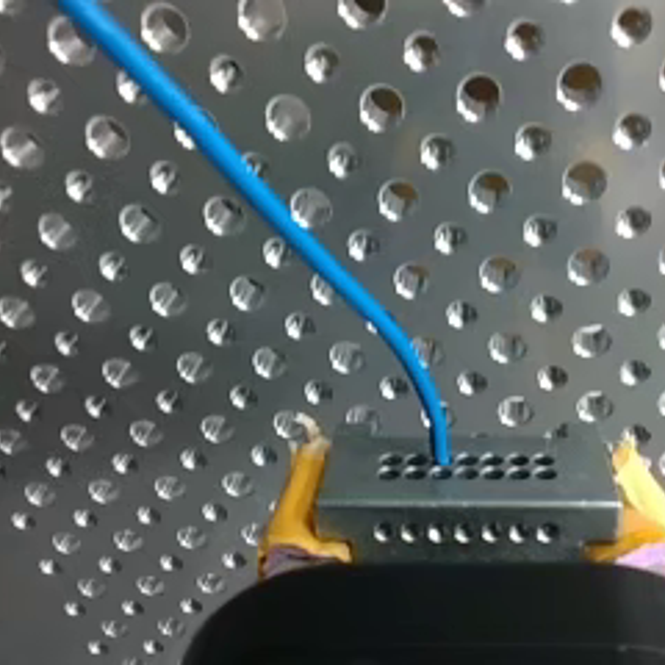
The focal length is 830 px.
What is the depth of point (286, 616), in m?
0.078
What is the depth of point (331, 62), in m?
0.168
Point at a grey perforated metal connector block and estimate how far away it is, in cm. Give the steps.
Position in the image: (522, 502)
Edge pixels: (320, 495), (616, 495)
Size in the image = 616 - 320 = 296 px
Physical size ≈ 4.0 cm
Depth = focal length × physical size / size in the image = 830 × 4.0 / 296 = 11.2 cm
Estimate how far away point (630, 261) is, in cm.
18.7
